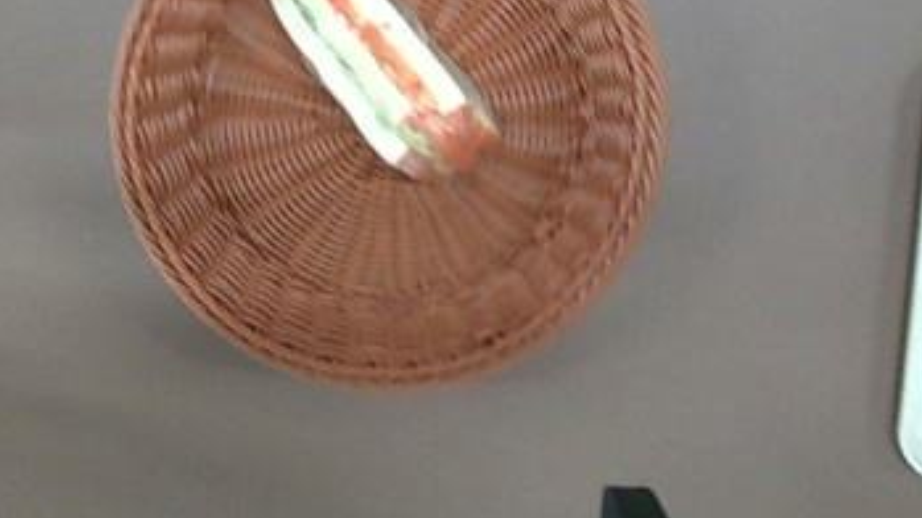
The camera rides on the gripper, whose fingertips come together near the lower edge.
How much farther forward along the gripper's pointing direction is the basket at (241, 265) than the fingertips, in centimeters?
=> 42.2 cm
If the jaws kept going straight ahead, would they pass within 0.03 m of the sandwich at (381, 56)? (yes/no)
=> No
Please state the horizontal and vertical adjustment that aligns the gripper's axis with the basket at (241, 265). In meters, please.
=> 0.067 m left and 0.072 m down
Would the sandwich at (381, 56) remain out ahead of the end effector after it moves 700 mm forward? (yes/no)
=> No
